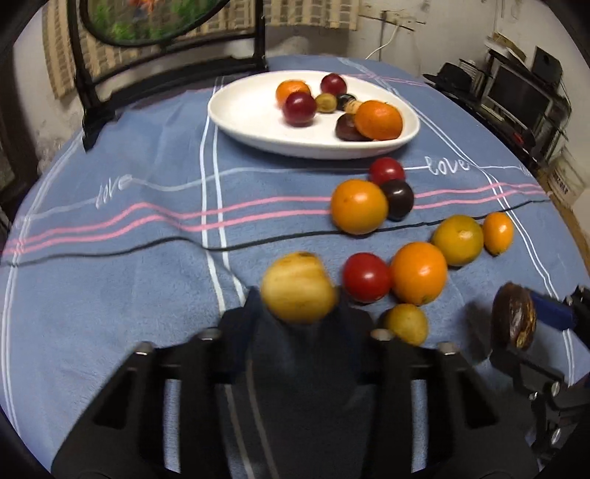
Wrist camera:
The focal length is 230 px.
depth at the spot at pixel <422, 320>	10.1 cm
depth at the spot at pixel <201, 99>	30.2 cm
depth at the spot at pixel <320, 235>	15.5 cm
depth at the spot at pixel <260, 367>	10.5 cm
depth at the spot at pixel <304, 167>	19.8 cm
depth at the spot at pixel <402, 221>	16.6 cm
